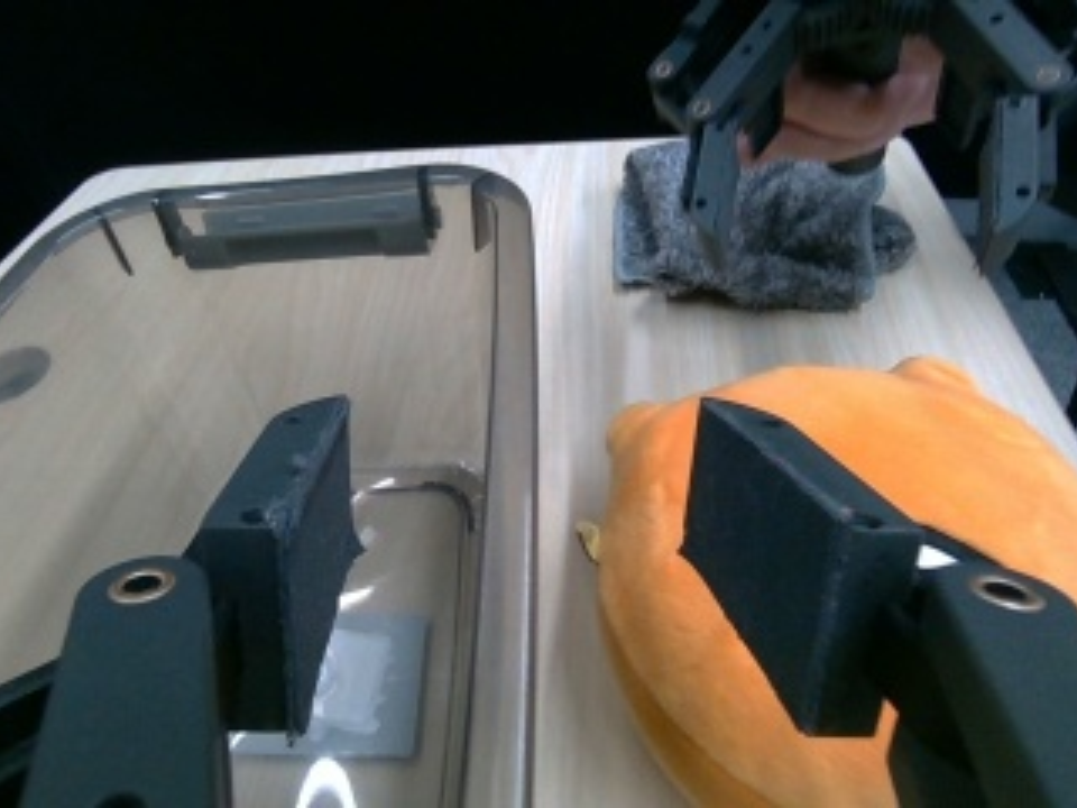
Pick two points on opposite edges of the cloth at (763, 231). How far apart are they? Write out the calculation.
Actual size ≈ 15.3 cm
Edges: (621, 212), (911, 252)
Size in pixels = sqrt((911 - 621)^2 + (252 - 212)^2) = 293 px
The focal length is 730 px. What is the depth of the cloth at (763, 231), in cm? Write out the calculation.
Depth = focal length * actual size / size in pixels = 730 * 15.3 / 293 = 38.1 cm
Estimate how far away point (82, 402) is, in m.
0.250
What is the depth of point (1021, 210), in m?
0.179
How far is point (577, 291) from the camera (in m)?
0.395
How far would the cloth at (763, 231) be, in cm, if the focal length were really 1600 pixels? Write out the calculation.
Depth = focal length * actual size / size in pixels = 1600 * 15.3 / 293 = 83.5 cm
